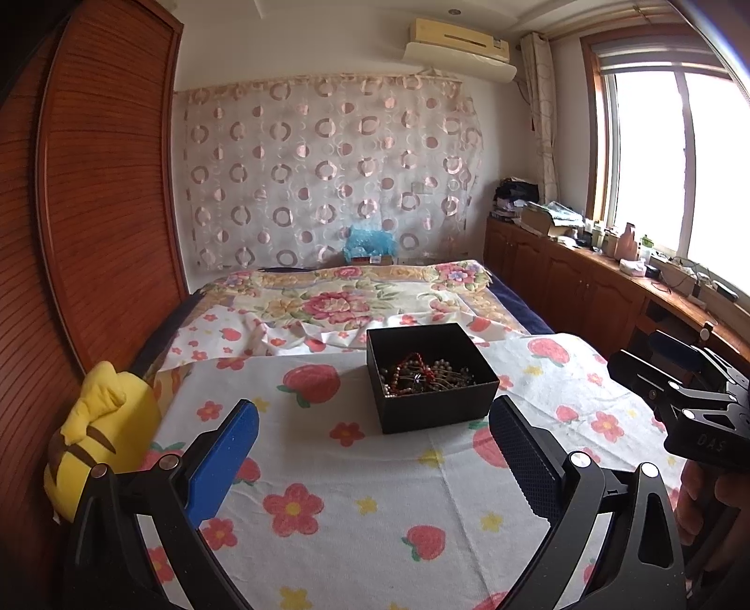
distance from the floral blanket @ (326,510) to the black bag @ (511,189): 225.9 cm.
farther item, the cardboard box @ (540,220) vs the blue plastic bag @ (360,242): The blue plastic bag.
